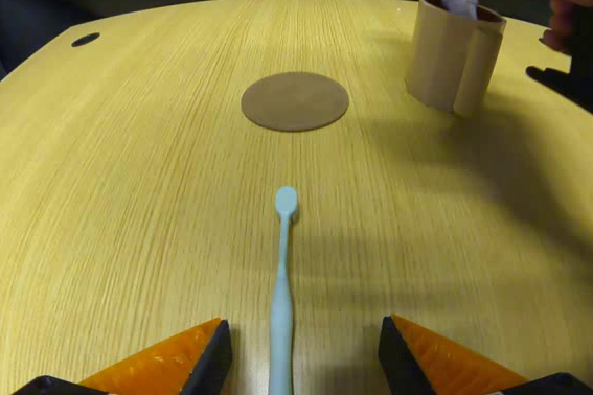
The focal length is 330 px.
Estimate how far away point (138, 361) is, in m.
0.098
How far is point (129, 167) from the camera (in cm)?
24.0
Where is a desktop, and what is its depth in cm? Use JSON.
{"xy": [62, 228], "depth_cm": 20.0}
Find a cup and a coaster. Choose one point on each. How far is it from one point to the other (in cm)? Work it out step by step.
Cup: at (454, 55), depth ≈ 24.1 cm
Coaster: at (295, 100), depth ≈ 29.1 cm
Difference across the image ≈ 13.9 cm
Depth difference = 29.1 - 24.1 = 5.0 cm
Straight-line distance = √(difference across the image² + depth difference²) = √(13.9² + 5.0²) = 14.8 cm
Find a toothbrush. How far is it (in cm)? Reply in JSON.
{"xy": [281, 332], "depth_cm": 15.5}
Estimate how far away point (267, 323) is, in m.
0.166
